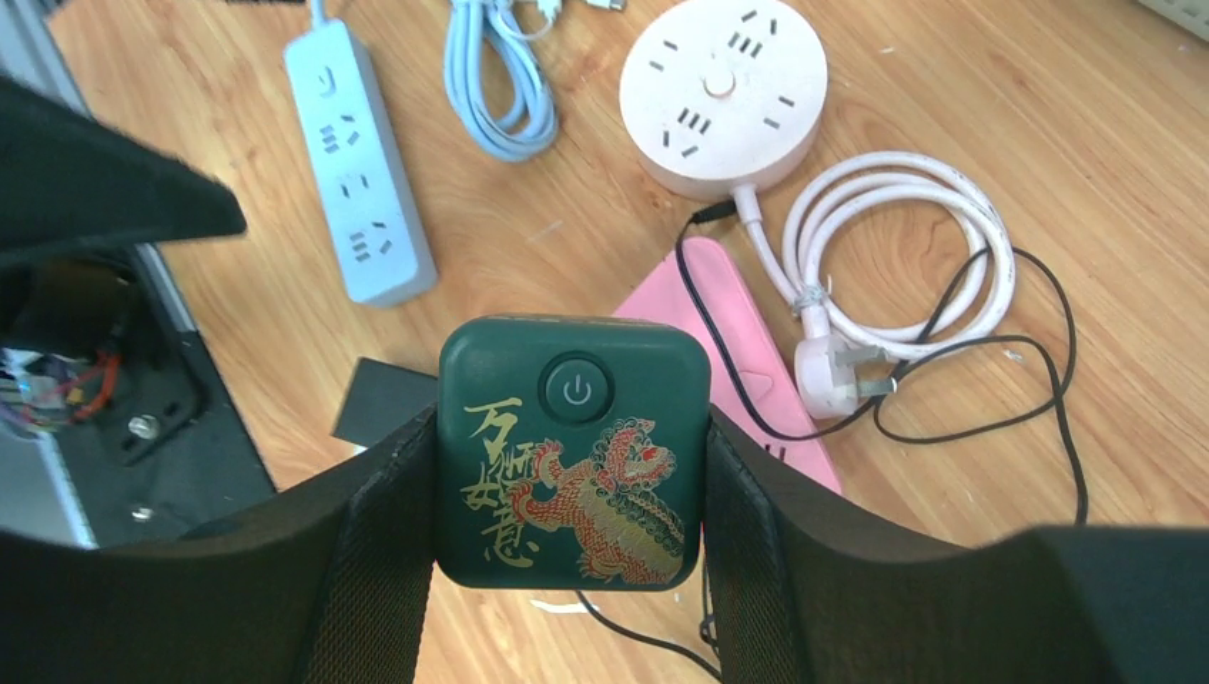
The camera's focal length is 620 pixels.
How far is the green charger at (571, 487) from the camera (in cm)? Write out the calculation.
Real size ~ 5.5 cm
Edges: (570, 587), (574, 318)
Size in the image = sqrt((574 - 570)**2 + (587 - 318)**2) = 269 px
Distance = focal length * real size / size in the image = 620 * 5.5 / 269 = 12.7 cm
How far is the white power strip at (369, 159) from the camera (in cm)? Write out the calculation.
Real size ~ 4.9 cm
Edges: (315, 176), (399, 151)
Size in the image = sqrt((399 - 315)**2 + (176 - 151)**2) = 88 px
Distance = focal length * real size / size in the image = 620 * 4.9 / 88 = 34.5 cm
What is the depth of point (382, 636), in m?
0.095
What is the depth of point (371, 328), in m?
0.353
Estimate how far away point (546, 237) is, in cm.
33.7
